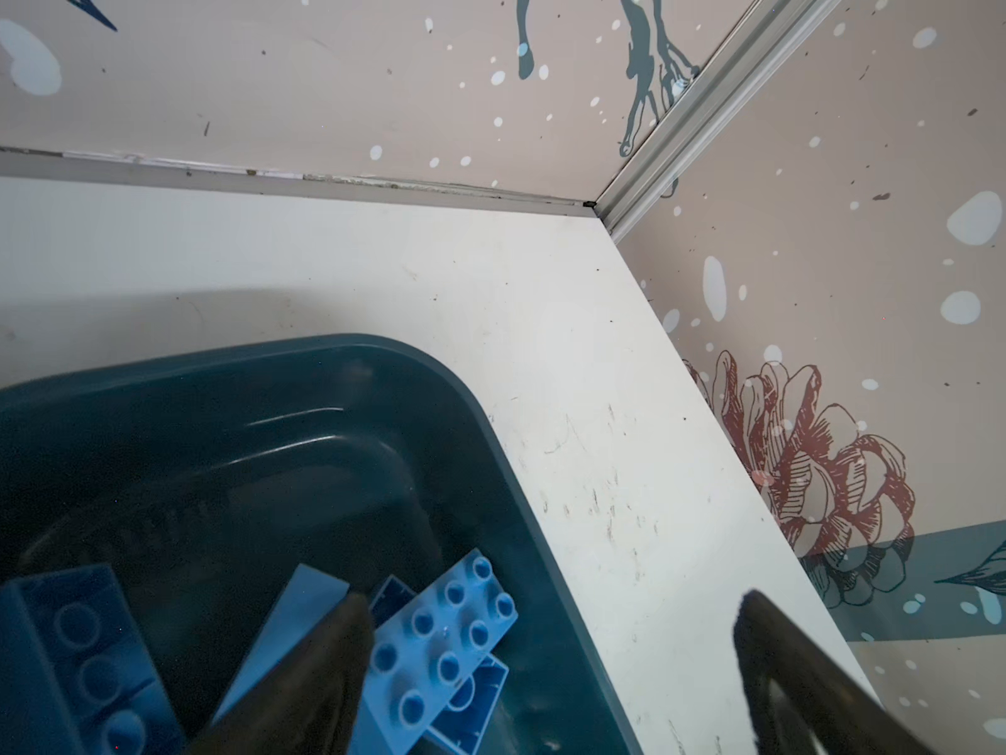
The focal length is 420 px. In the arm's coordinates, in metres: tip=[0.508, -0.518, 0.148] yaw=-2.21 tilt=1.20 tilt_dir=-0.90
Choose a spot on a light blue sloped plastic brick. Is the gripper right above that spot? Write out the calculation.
Light blue sloped plastic brick: pixel (437, 638)
Where the gripper would land: (423, 651)
Offset right in the picture ~ 0.005 m
Offset up in the picture ~ 0.005 m
Picture right, in the arm's axes = (cos(yaw), sin(yaw)) = (cos(-2.21), sin(-2.21)) = (-0.597, -0.803)
Picture up, in the arm's axes = (-sin(yaw), cos(yaw)) = (0.803, -0.597)
Move = offset right * picture right + offset up * picture up = 0.005 * (-0.597, -0.803) + 0.005 * (0.803, -0.597) = (0.001, -0.007) m
New position = tip + move = (0.508, -0.518) + (0.001, -0.007) = (0.509, -0.525) m
Length of the move = sqrt(0.001**2 + (-0.007)**2) = 0.007 m
Lined up (within 0.02 m)? 0.007 < 0.02, so yes
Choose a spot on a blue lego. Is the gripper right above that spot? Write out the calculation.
Blue lego: pixel (56, 682)
Where the gripper would land: (423, 651)
Offset right in the picture ~ -0.089 m
Offset up in the picture ~ -0.009 m
Picture right, in the arm's axes = (cos(yaw), sin(yaw)) = (cos(-2.21), sin(-2.21)) = (-0.597, -0.803)
Picture up, in the arm's axes = (-sin(yaw), cos(yaw)) = (0.803, -0.597)
Move = offset right * picture right + offset up * picture up = -0.089 * (-0.597, -0.803) + (-0.009) * (0.803, -0.597) = (0.046, 0.077) m
New position = tip + move = (0.508, -0.518) + (0.046, 0.077) = (0.554, -0.441) m
Length of the move = sqrt(0.046**2 + 0.077**2) = 0.090 m
Lined up (within 0.02 m)? 0.090 >= 0.02, so no
